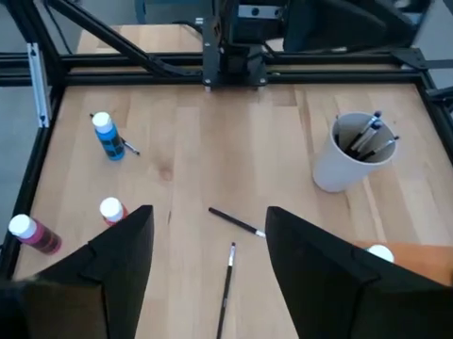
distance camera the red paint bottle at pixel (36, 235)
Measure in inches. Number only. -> 16.1
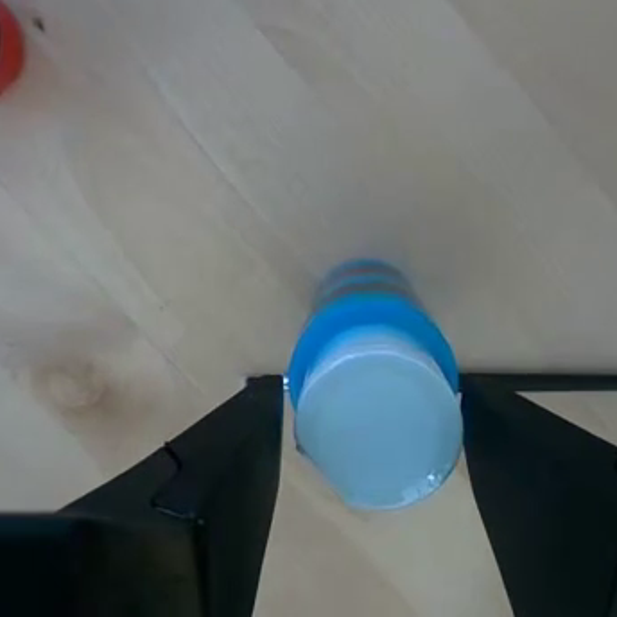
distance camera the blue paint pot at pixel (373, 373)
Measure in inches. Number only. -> 3.6
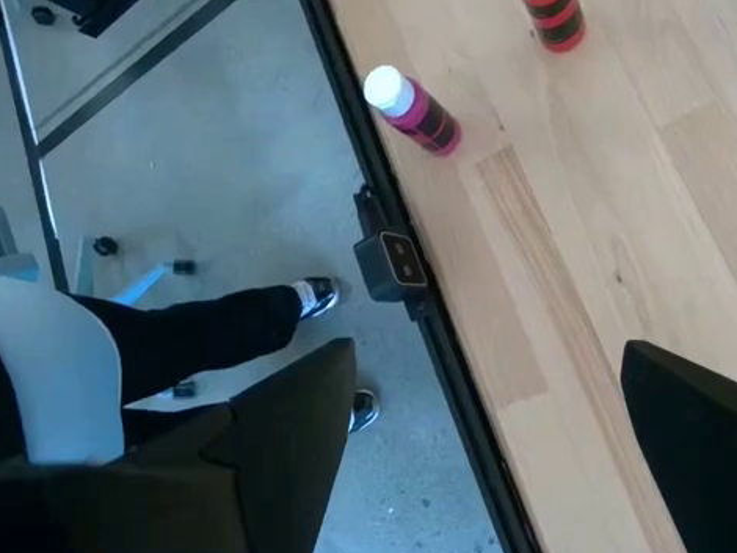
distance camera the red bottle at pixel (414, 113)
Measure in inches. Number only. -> 13.3
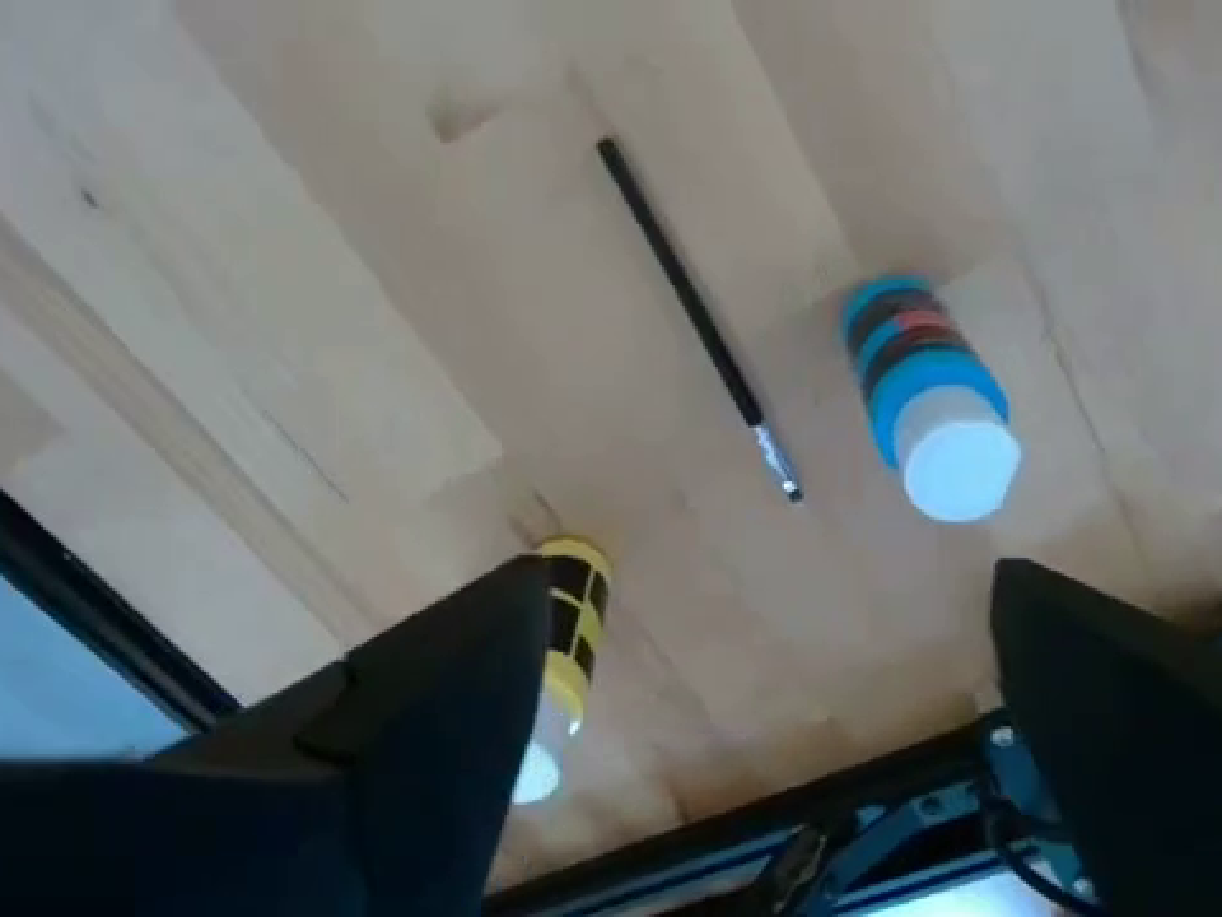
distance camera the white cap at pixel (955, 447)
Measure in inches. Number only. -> 7.3
